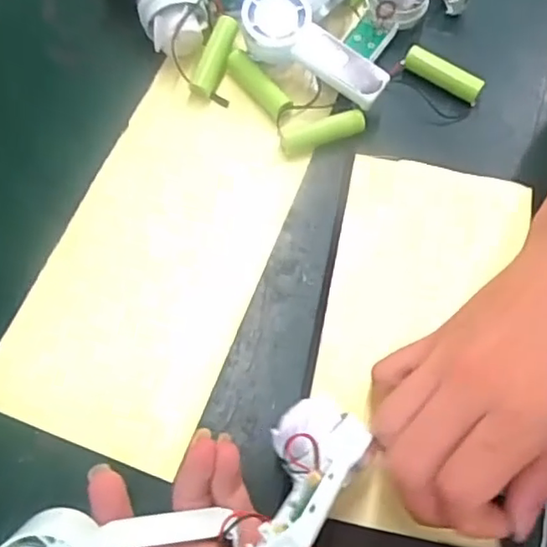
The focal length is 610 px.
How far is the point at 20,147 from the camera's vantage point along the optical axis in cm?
35.6

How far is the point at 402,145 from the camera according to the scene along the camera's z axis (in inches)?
14.19

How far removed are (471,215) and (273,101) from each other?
0.137m

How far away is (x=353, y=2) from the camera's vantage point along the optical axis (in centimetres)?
39.8

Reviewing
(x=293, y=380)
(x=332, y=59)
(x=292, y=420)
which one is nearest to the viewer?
(x=292, y=420)

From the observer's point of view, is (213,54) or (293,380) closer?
(293,380)

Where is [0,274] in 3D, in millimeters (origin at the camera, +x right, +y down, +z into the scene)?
(-147, 1, 326)

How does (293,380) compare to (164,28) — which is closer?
(293,380)

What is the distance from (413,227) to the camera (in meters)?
0.379

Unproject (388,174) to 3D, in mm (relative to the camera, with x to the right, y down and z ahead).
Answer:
(69, -59, 366)

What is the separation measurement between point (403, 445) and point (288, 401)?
0.069 meters

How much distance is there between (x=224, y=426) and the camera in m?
0.294

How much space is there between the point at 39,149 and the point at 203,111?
0.099 m

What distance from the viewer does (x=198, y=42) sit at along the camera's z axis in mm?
370

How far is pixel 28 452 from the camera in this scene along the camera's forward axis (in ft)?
0.945

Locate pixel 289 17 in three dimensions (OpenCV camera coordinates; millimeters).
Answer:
(9, -148, 355)

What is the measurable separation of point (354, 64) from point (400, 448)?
21.6 cm

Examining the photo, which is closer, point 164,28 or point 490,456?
point 490,456

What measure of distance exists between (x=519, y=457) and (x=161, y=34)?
29.4 centimetres

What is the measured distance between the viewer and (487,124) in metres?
0.374

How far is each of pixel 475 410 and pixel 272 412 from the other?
0.331 feet

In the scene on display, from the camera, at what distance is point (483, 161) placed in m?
0.360

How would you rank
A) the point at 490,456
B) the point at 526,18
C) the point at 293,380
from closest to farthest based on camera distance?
the point at 490,456 < the point at 293,380 < the point at 526,18
